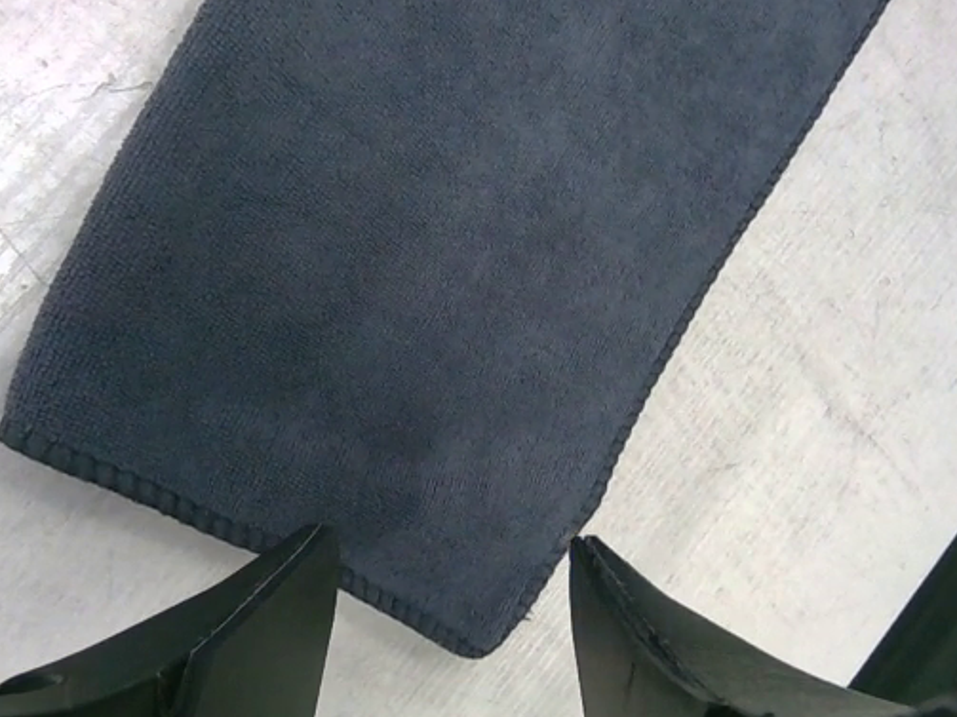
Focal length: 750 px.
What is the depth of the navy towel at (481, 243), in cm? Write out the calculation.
Physical span ≈ 14.4 cm
Opposite edges: (169, 64), (669, 350)
Apparent span = √((669 − 169)² + (350 − 64)²) = 576 px
Depth = focal length × physical span / apparent span = 750 × 14.4 / 576 = 18.8 cm
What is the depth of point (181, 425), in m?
0.16
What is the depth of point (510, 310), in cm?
19.6
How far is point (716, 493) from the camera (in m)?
0.25
